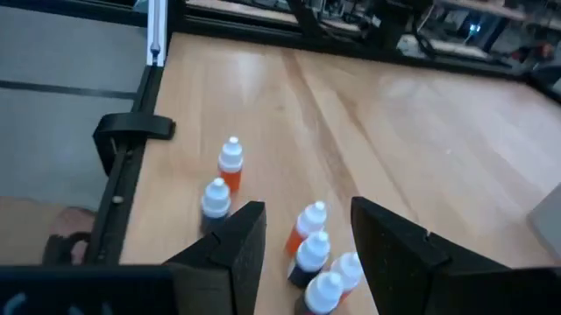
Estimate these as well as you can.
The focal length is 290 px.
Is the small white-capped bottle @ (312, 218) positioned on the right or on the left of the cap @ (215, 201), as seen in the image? right
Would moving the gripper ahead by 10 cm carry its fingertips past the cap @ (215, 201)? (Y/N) Y
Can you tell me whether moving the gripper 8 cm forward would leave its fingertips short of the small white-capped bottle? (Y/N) N
